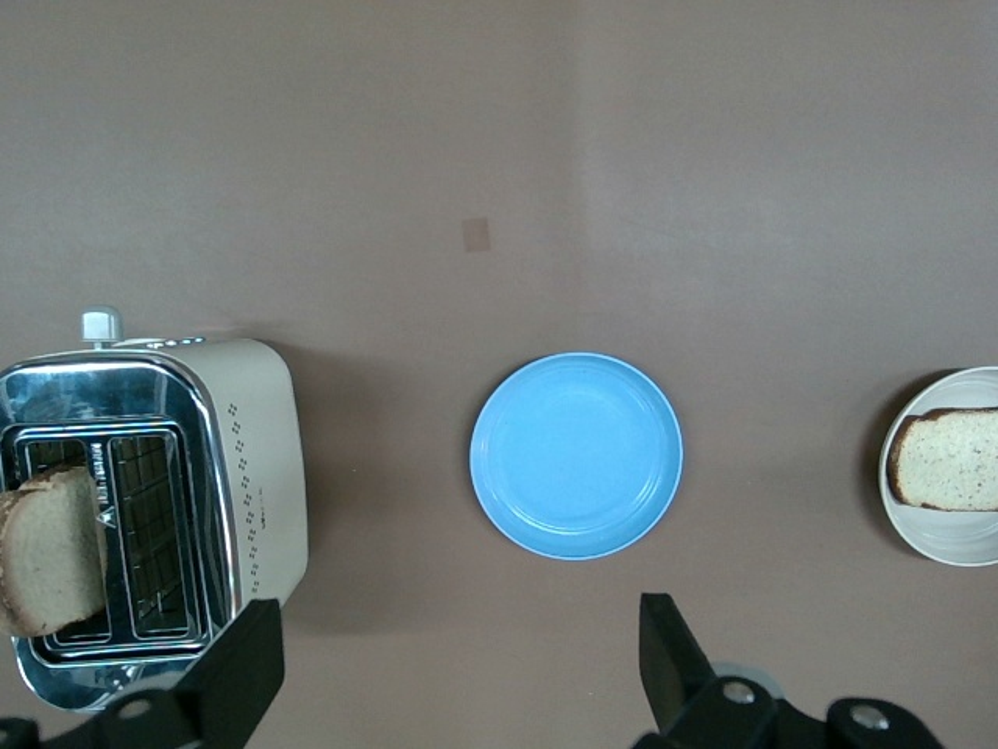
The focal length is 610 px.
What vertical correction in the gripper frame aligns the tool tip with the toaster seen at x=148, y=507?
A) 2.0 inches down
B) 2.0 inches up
A) 2.0 inches down
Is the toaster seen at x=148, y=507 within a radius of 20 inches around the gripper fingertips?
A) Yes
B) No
A) Yes
